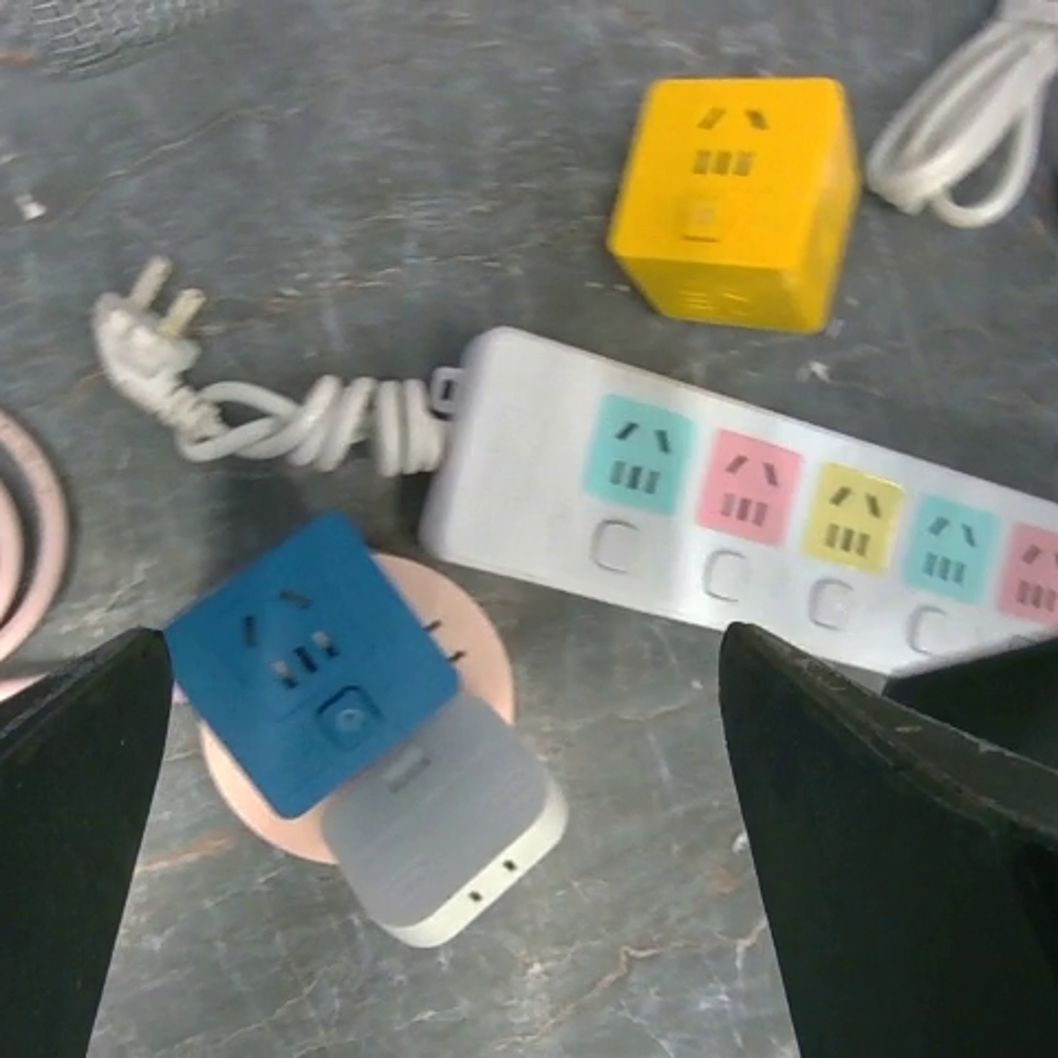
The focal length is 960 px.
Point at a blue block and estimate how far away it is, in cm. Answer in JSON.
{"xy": [311, 671], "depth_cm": 24.2}
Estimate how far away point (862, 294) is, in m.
0.368
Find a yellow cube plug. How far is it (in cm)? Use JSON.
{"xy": [739, 186], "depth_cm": 28.3}
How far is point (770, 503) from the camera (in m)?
0.329
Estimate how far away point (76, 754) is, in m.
0.112
